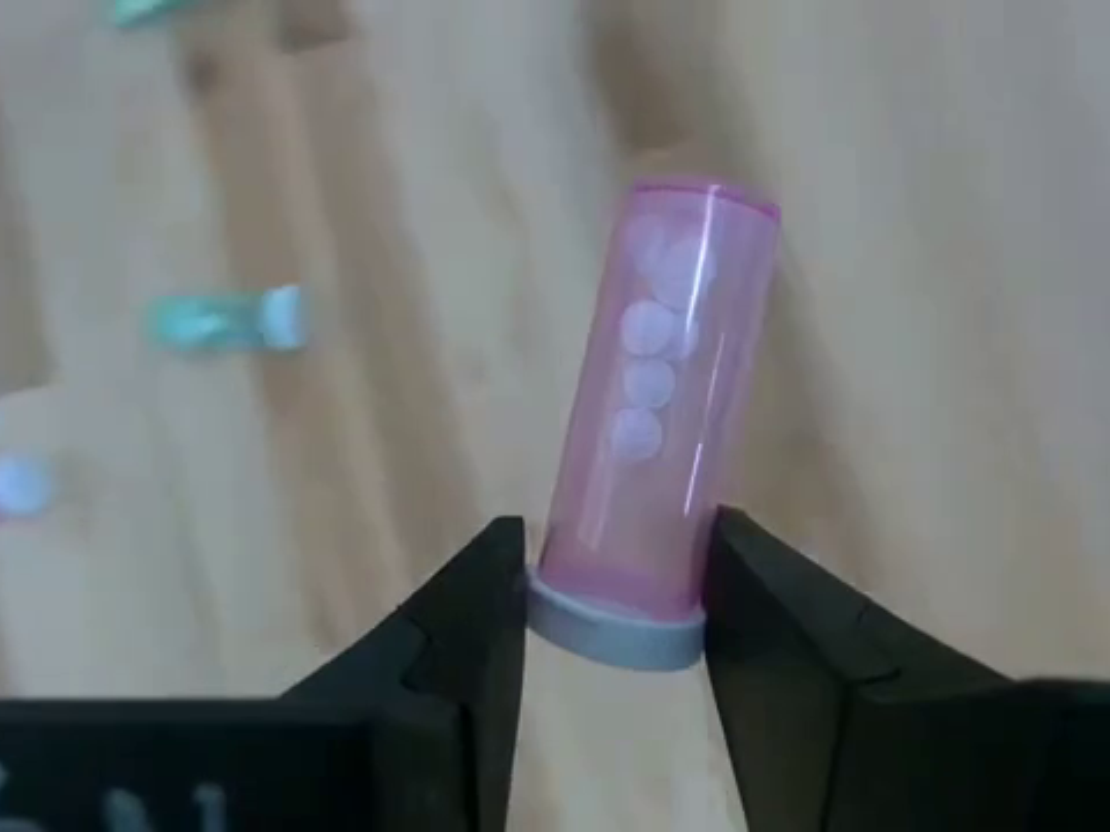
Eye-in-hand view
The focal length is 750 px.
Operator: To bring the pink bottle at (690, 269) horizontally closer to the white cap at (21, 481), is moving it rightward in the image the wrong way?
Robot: Yes
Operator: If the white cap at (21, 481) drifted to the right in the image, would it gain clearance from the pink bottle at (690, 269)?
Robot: No
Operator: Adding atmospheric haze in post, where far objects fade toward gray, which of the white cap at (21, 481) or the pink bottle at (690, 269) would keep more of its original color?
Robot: The pink bottle
